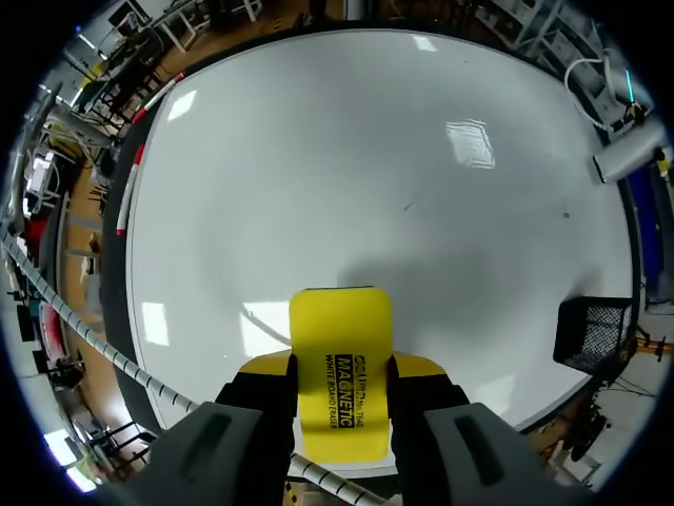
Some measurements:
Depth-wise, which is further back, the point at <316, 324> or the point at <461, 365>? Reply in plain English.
Farther: the point at <461, 365>
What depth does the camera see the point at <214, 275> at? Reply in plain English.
The point at <214, 275> sits about 17.9 centimeters away.
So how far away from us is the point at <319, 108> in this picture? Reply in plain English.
Looks like 19.0 centimeters.
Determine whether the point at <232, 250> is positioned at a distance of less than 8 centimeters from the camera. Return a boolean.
False
